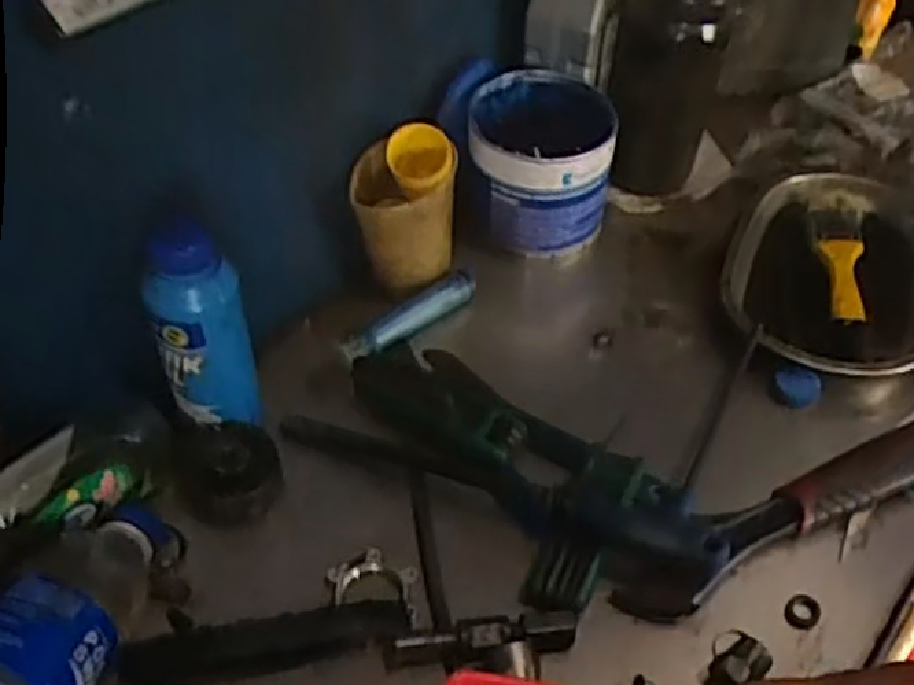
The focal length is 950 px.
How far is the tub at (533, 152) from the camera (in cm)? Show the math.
Opposite edges: (541, 70), (541, 257)
Real size ≈ 13.5 cm
Size in pixels = 257 − 70 = 187 px
Distance from the camera = focal length × real size / size in pixels = 950 × 13.5 / 187 = 68.6 cm
